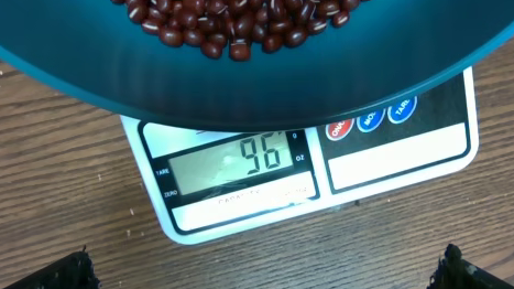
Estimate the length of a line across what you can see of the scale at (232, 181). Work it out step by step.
Actual size ≈ 15.2 cm
Opposite edges: (144, 182), (476, 135)
Size in the image = √((476 - 144)² + (182 - 135)²) = 335 px
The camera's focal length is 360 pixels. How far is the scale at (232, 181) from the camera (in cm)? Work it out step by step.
Distance from the camera = focal length × actual size / size in the image = 360 × 15.2 / 335 = 16.3 cm
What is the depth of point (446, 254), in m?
0.181
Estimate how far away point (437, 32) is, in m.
0.090
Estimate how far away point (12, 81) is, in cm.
16.5
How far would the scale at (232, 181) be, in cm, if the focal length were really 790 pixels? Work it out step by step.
Distance from the camera = focal length × actual size / size in the image = 790 × 15.2 / 335 = 35.8 cm
